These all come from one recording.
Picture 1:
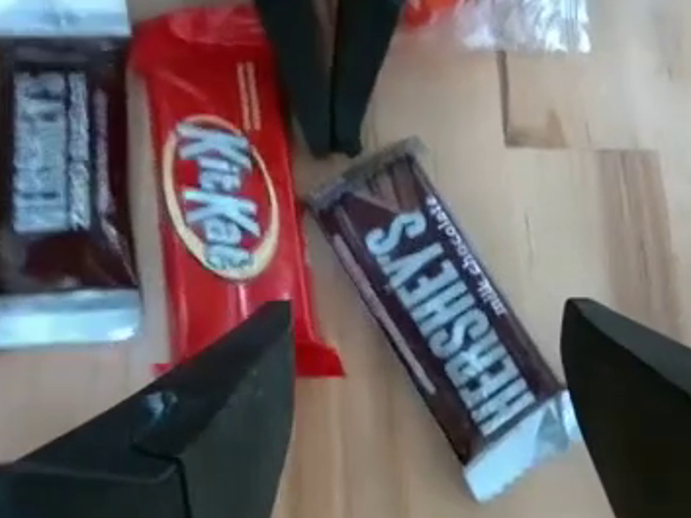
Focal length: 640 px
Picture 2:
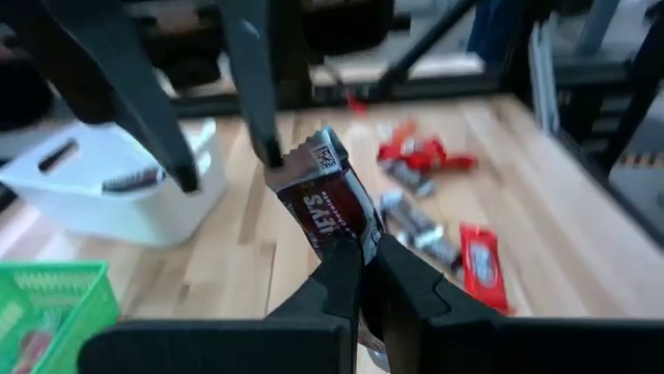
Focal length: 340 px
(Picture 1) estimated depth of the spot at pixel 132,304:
0.136 m
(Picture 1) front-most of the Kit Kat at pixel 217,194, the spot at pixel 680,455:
the spot at pixel 680,455
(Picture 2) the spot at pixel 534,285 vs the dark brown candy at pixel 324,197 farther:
the spot at pixel 534,285
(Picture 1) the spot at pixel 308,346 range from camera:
0.138 m
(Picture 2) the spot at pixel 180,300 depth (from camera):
0.307 m
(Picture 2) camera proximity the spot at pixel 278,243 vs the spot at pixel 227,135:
the spot at pixel 278,243
